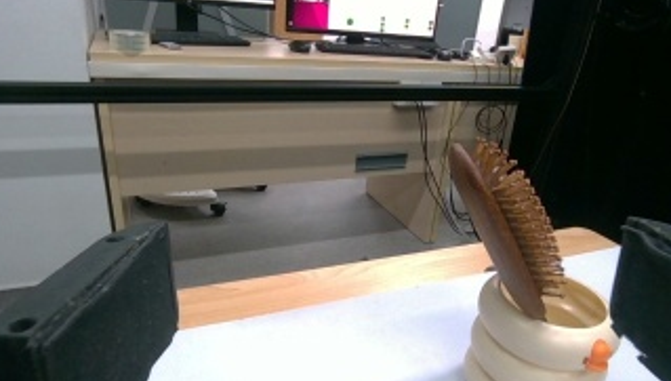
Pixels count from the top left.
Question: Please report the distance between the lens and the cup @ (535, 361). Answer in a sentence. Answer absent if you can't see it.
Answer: Seen from the camera, the cup @ (535, 361) lies at a depth of 0.31 m.

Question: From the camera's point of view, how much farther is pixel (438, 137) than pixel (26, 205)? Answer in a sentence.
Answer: The depth gap between pixel (26, 205) and the farther pixel (438, 137) is 0.45 m.

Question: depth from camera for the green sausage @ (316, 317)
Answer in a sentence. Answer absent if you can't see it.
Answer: absent

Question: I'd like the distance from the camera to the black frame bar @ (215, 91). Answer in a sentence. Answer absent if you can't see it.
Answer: The black frame bar @ (215, 91) is at a depth of 1.06 m.

